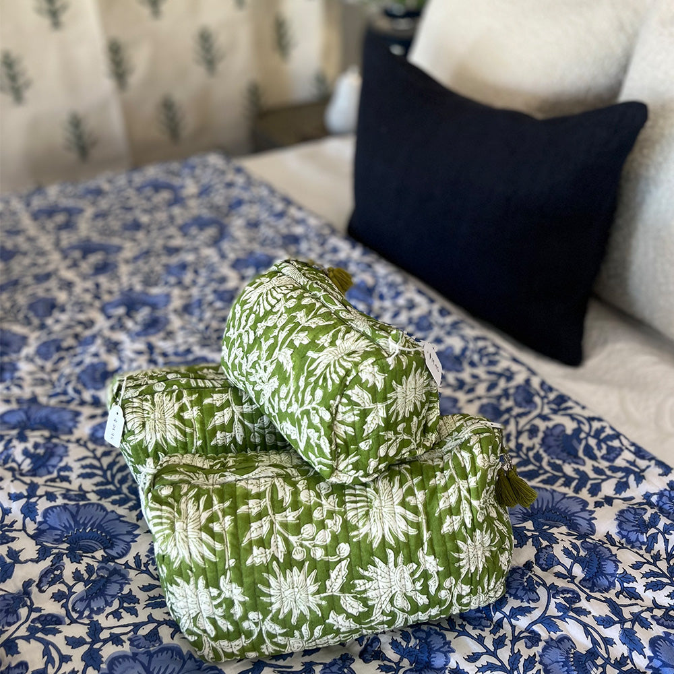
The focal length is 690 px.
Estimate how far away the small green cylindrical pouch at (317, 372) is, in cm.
61.4
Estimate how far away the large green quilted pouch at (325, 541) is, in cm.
60.5
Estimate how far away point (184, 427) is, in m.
0.73
